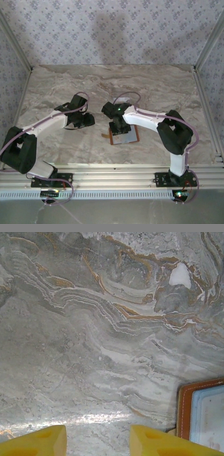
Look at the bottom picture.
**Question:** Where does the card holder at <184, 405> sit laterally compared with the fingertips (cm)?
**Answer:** 7.5 cm to the right

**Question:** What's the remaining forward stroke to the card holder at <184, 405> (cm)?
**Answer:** 7.8 cm

